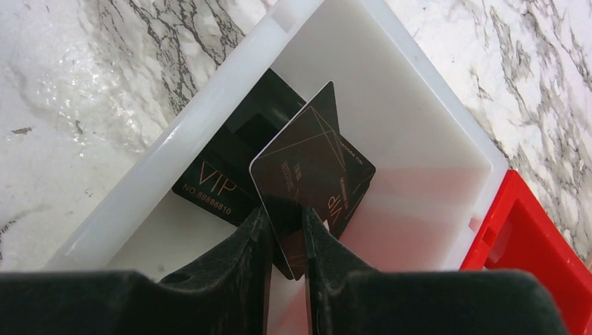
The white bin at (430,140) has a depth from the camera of 14.9 cm.
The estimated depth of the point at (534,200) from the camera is 15.4 cm.
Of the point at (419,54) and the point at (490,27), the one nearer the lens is the point at (419,54).
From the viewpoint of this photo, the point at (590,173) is 33.6 cm away.
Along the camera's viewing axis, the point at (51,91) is 13.9 cm out.
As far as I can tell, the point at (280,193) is 13.7 cm from the camera.
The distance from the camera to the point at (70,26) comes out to 14.1 cm.
